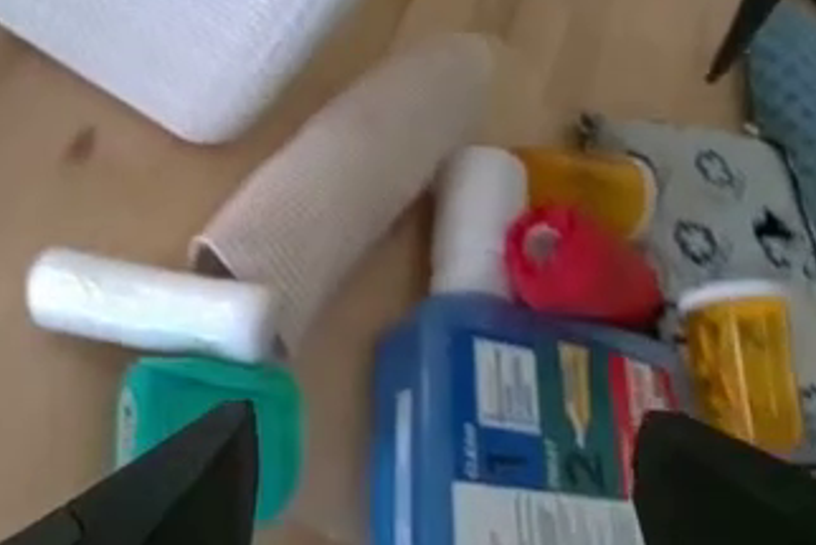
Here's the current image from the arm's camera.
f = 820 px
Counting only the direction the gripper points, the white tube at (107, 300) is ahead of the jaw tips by 144 mm.
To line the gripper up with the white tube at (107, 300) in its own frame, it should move 94 mm to the left and 34 mm down.
